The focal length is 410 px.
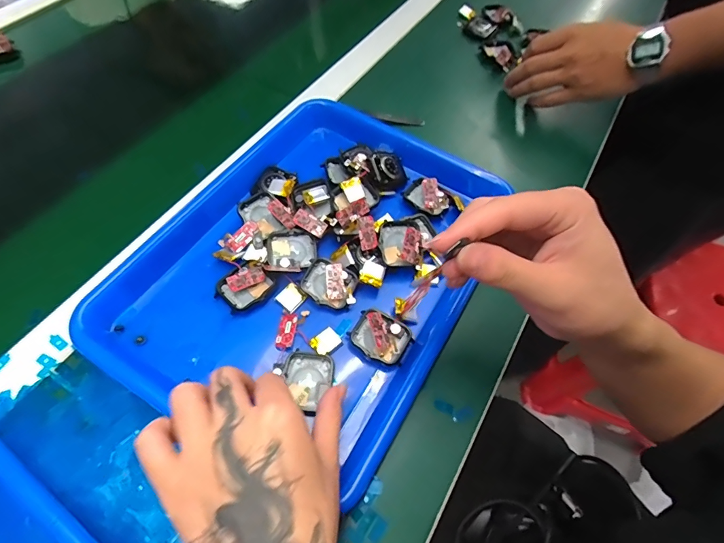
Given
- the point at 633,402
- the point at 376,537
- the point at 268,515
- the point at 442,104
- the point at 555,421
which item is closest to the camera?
the point at 268,515

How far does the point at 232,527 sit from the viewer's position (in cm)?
19.6

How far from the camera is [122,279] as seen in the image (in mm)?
327

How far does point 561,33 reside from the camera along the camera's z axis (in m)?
0.424

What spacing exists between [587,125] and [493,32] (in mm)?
202

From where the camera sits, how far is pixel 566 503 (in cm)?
43.4

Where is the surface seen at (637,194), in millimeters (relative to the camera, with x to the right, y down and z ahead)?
(384, -108, 566)

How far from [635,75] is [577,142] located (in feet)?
0.290

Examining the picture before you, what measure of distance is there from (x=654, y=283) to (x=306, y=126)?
0.673m

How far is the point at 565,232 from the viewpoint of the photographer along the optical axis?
0.219 metres

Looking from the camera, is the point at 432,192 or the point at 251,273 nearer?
the point at 251,273

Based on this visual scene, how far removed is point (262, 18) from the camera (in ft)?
4.470

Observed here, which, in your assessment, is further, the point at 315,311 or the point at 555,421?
the point at 555,421

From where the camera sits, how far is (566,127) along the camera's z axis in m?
0.482

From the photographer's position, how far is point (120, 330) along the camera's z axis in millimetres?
321

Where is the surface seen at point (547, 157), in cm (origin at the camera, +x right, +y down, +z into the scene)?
(23.9, -14.7, 52.3)

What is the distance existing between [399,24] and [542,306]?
52.2cm

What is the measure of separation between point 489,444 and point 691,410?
0.218 metres

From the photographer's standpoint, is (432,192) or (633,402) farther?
(432,192)

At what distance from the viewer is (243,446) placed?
0.209 meters

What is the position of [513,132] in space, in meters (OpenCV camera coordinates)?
(0.195, -0.178, 0.521)

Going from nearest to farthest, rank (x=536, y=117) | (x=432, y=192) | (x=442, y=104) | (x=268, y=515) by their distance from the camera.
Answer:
(x=268, y=515)
(x=432, y=192)
(x=536, y=117)
(x=442, y=104)
